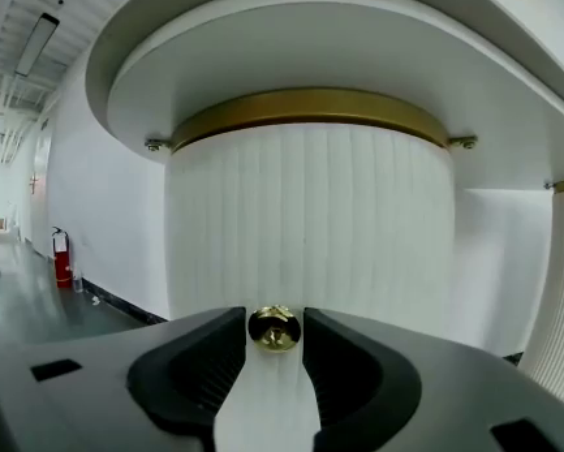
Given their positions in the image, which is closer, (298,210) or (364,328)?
(364,328)

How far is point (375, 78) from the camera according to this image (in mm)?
89

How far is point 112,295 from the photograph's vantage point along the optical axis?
97.5 cm

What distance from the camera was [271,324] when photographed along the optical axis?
0.353ft

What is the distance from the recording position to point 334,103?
0.102 metres

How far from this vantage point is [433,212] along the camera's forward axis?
12.2 cm

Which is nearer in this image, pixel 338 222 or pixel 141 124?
pixel 338 222

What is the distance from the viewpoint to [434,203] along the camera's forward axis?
0.401 ft

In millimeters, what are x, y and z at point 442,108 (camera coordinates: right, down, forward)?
(116, -81, 105)

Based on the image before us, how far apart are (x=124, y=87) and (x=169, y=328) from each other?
149mm

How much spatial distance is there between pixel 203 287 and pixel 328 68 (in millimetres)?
155

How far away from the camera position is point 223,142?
4.65 inches

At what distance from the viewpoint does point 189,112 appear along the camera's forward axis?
130mm

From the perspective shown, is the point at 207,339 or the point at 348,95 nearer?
the point at 207,339

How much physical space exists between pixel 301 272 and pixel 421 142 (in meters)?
0.124

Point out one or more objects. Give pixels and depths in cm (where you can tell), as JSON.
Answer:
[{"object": "gold drawer knob", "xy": [275, 330], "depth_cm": 10.8}, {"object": "gold band", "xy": [308, 116]}]

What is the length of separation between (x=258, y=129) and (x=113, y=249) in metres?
1.314

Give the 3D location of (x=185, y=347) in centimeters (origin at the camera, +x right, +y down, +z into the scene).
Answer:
(-3.5, 4.5, 6.3)
